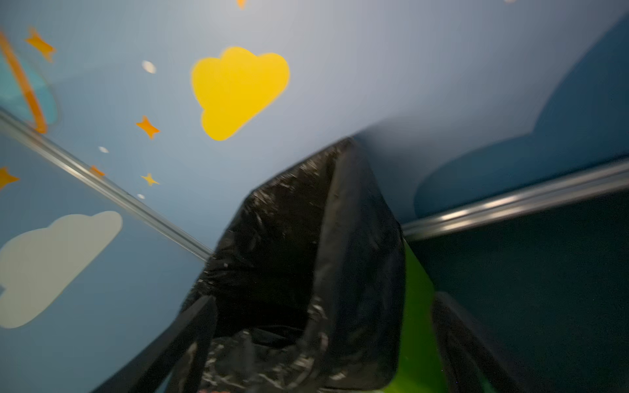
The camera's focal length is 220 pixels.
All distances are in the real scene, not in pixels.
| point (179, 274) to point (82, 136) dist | 485 mm |
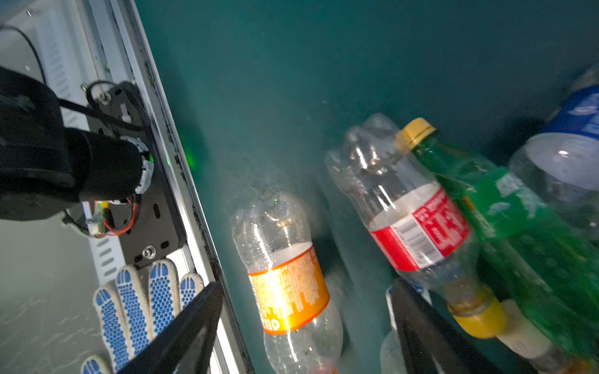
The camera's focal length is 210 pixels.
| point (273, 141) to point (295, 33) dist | 112 mm |
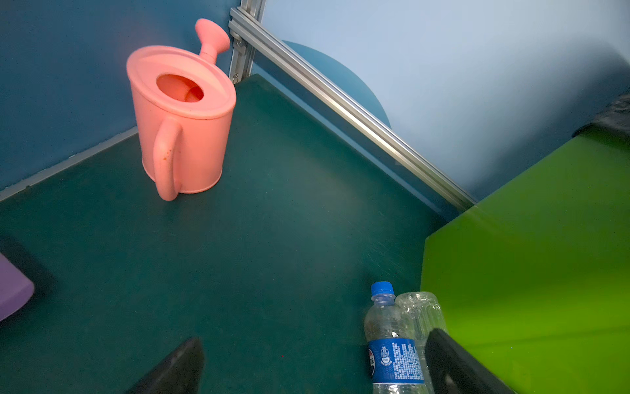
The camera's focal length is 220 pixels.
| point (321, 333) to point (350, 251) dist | 127 mm |
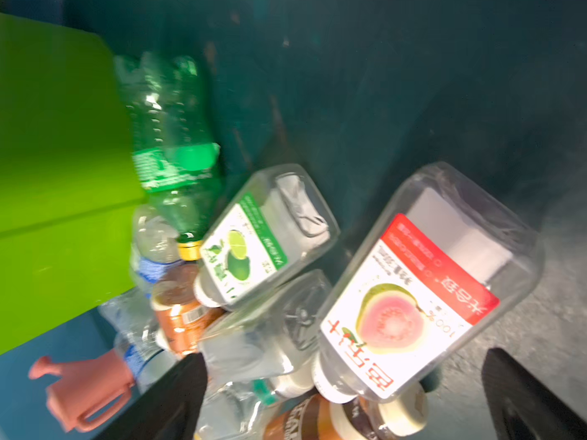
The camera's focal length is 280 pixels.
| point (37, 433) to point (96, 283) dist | 637 mm |
